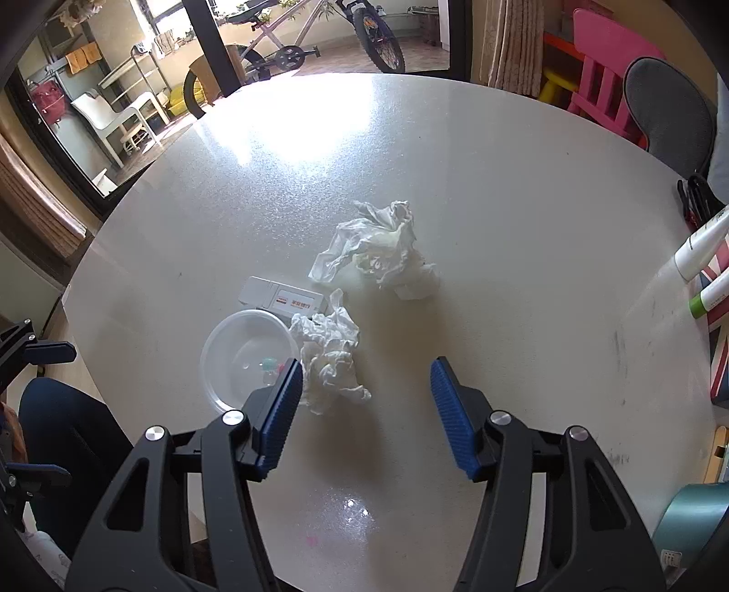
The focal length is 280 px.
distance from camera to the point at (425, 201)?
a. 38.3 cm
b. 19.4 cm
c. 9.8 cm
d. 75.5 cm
b

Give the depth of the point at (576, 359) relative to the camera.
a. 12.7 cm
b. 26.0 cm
a

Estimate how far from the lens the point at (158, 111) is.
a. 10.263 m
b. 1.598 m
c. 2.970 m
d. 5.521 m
b

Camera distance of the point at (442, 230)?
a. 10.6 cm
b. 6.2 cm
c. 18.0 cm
c

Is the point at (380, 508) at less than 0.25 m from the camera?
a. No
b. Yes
b

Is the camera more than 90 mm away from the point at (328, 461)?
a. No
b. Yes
b

